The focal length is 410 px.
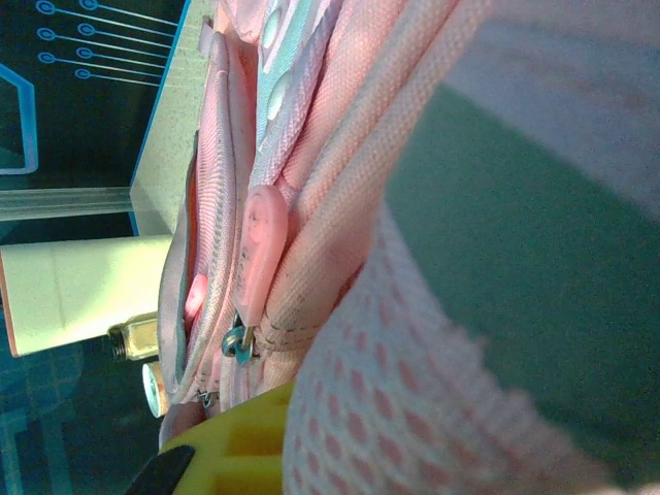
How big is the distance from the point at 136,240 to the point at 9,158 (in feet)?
0.935

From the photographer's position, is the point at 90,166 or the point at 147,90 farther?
the point at 90,166

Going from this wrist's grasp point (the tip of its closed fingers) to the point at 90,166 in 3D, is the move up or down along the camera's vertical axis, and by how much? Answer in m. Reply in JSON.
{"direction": "up", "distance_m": 0.186}

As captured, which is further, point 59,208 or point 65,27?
point 59,208

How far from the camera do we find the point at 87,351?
698 mm

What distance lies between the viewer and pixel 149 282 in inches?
21.28

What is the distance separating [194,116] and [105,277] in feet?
0.766

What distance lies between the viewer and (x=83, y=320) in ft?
1.595

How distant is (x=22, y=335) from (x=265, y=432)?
1.667 feet

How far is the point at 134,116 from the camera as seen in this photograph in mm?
628

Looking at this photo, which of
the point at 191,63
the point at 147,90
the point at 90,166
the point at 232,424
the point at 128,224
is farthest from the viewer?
the point at 128,224

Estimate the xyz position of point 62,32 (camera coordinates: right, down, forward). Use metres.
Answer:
(-0.313, -0.255, 0.464)

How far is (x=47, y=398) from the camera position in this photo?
646mm

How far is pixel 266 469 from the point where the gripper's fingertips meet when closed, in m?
0.036

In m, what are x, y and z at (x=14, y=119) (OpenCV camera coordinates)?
(-0.443, -0.186, 0.560)

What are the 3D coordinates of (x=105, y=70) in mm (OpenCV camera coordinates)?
(-300, -241, 531)

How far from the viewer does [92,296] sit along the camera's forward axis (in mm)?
496

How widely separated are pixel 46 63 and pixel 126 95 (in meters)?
0.104

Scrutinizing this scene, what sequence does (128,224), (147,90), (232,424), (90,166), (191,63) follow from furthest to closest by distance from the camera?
1. (128,224)
2. (90,166)
3. (147,90)
4. (191,63)
5. (232,424)

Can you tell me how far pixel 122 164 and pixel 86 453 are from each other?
49.6 centimetres

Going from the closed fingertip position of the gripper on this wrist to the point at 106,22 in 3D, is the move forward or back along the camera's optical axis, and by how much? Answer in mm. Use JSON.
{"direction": "forward", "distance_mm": 375}

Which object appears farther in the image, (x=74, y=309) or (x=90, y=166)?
(x=90, y=166)

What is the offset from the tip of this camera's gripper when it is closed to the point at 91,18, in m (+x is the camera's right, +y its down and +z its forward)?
(-0.277, -0.303, 0.366)

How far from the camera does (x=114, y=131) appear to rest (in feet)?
2.124

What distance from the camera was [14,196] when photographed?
0.705 m

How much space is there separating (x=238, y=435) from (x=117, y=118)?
68.2cm

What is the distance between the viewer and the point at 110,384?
70.1cm
